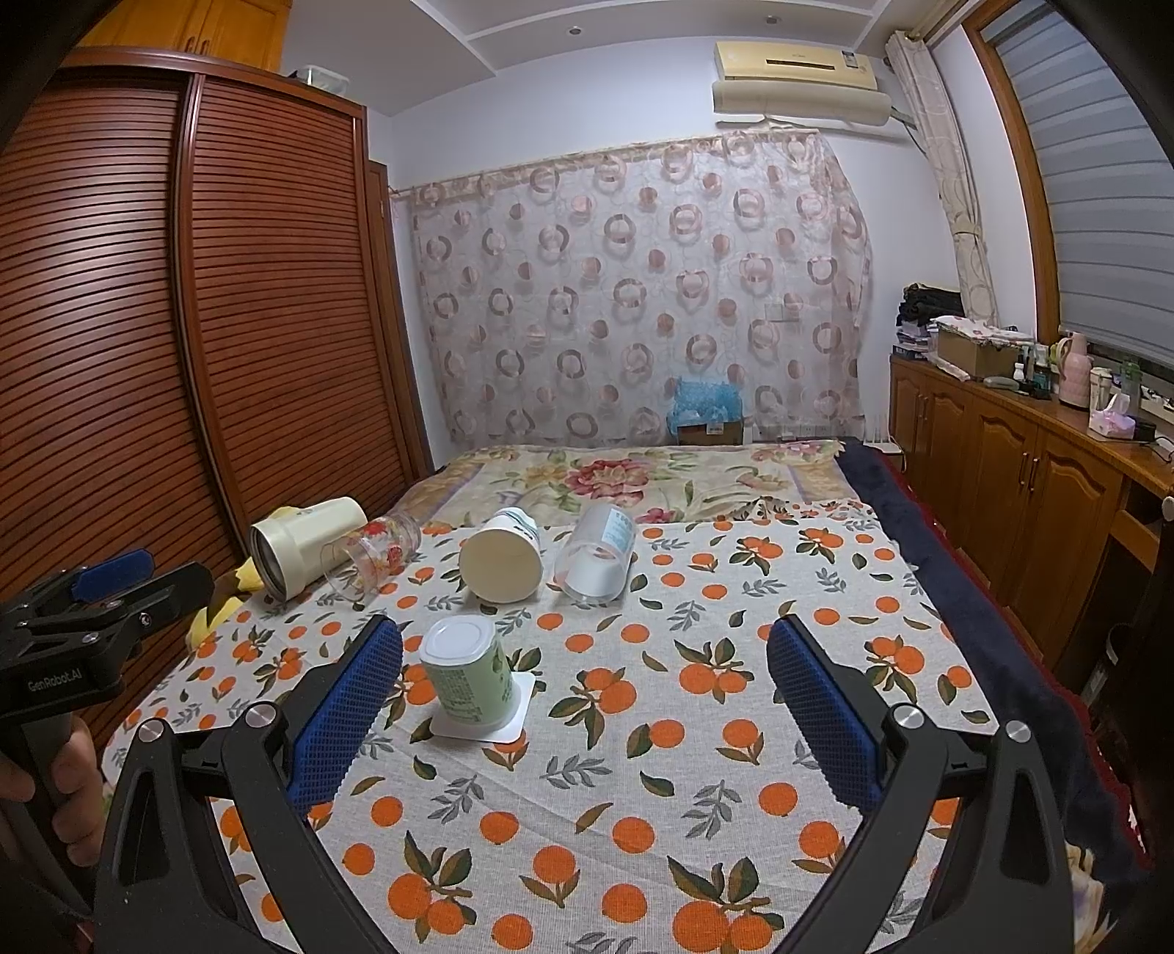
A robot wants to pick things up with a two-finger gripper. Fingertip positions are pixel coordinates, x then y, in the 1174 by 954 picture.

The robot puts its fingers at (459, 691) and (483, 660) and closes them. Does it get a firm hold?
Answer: No

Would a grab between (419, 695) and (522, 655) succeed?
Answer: Yes

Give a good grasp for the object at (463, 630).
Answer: [[436, 715], [502, 639]]

